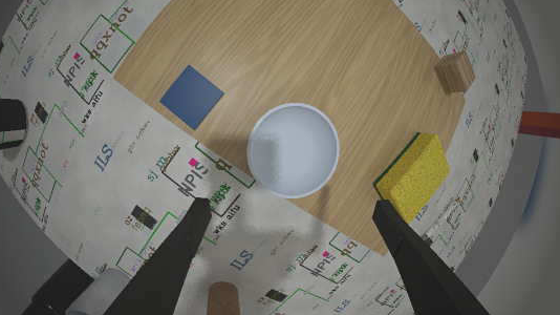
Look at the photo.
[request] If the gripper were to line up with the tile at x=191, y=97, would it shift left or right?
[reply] I'm going with left.
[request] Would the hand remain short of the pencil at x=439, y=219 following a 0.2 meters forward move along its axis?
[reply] nope
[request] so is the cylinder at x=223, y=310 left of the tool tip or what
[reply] yep
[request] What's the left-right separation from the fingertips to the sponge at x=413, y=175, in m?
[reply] For the sponge at x=413, y=175: 0.153 meters right.
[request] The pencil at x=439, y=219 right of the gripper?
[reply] yep
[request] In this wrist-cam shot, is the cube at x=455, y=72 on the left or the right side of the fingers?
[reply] From what I can see, right.
